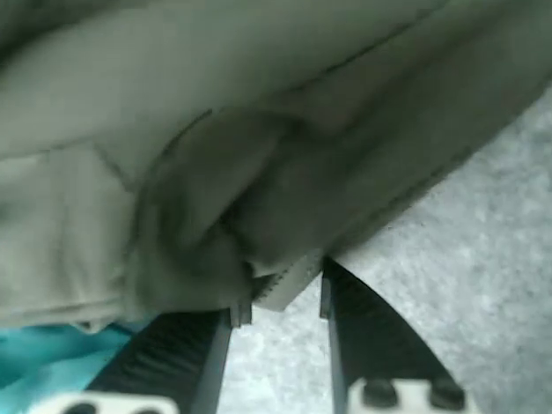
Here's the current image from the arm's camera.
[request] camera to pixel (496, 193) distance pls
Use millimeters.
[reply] 117 millimeters
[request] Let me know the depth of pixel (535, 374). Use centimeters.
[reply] 13.8 centimeters
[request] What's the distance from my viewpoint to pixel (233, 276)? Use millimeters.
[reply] 114 millimeters
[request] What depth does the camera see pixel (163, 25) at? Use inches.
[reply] 3.9 inches
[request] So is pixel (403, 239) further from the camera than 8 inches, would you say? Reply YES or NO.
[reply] NO
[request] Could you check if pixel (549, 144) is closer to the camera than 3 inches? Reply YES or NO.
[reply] NO
